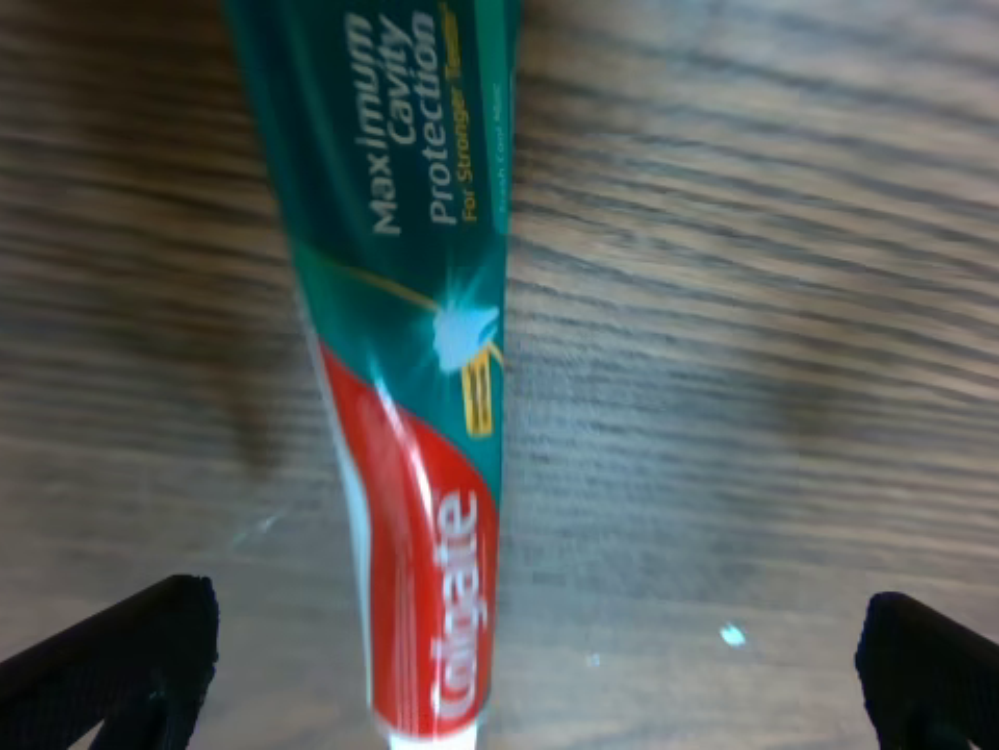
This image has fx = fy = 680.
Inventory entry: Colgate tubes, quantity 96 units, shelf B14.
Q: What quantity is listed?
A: 96 units
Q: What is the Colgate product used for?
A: It is used with a toothbrush to clean teeth.
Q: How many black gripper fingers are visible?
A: Two
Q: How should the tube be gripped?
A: Hold it gently around the body so the contents aren't squeezed out.
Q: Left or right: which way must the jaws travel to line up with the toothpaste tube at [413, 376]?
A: Left
